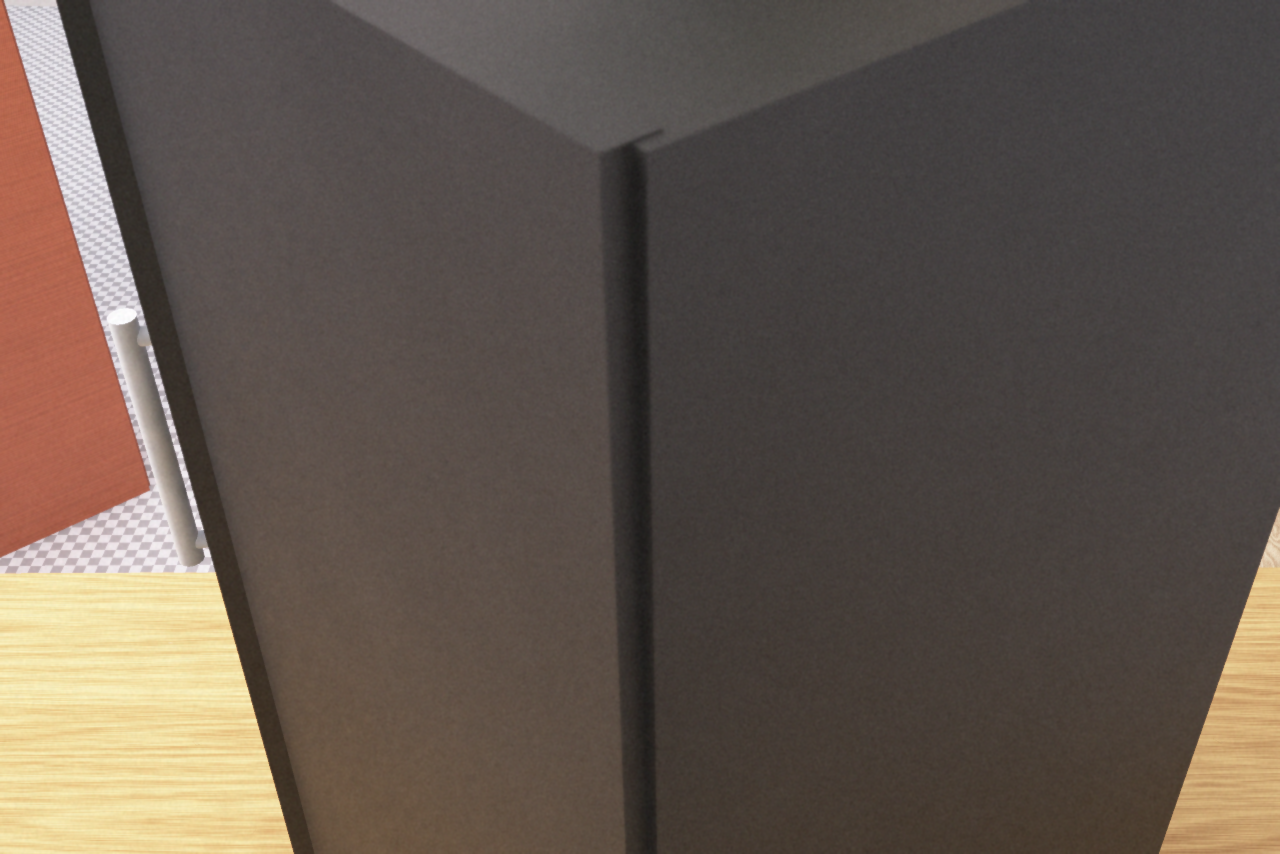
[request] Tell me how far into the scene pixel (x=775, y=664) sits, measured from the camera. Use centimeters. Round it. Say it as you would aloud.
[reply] Thirty centimetres.
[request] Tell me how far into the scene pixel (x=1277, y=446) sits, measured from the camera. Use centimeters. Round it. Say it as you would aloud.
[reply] Forty-five centimetres.
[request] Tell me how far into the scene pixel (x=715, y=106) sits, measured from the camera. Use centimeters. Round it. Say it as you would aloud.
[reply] Twenty-two centimetres.
